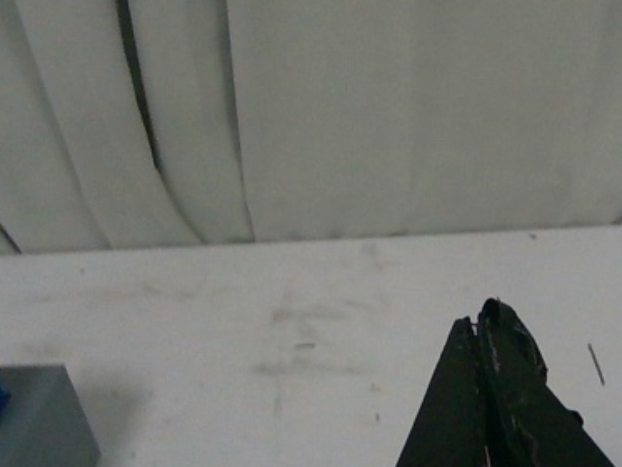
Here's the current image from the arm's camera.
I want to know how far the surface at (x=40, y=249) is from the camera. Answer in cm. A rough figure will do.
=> The surface at (x=40, y=249) sits about 63 cm away.
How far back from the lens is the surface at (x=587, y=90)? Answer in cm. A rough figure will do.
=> It's 47 cm away.
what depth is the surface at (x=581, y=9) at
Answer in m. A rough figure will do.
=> Estimated at 0.43 m.
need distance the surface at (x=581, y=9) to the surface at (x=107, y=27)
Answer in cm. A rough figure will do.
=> Just about 33 cm.
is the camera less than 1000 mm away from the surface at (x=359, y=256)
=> yep
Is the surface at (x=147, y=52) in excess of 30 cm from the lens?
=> yep
